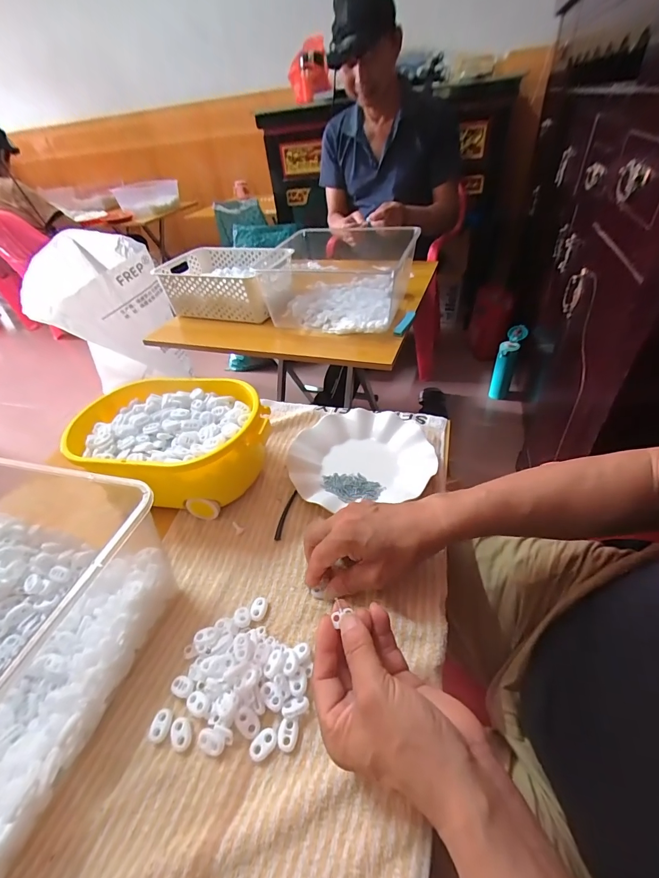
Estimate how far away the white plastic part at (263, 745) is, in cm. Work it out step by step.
Opposite edges: (275, 731), (251, 759)
Actual size ≈ 2.9 cm
Size in pixels = √((275 - 251)² + (759 - 731)²) = 37 px
Focal length ≈ 370 px
Depth = focal length × actual size / size in pixels = 370 × 2.9 / 37 = 29.0 cm
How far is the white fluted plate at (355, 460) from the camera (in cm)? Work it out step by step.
Opposite edges: (287, 469), (433, 447)
Actual size ≈ 19.8 cm
Size in pixels = √((433 - 287)² + (469 - 447)²) = 148 px
Depth = focal length × actual size / size in pixels = 370 × 19.8 / 148 = 49.5 cm
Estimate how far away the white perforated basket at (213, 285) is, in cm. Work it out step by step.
Opposite edges: (154, 272), (287, 252)
Actual size ≈ 34.0 cm
Size in pixels = √((287 - 154)² + (272 - 252)²) = 134 px
Depth = focal length × actual size / size in pixels = 370 × 34.0 / 134 = 93.9 cm
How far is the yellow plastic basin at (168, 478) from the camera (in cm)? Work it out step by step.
Opposite edges: (60, 448), (266, 448)
Actual size ≈ 26.8 cm
Size in pixels = 266 - 60 = 206 px
Depth = focal length × actual size / size in pixels = 370 × 26.8 / 206 = 48.1 cm
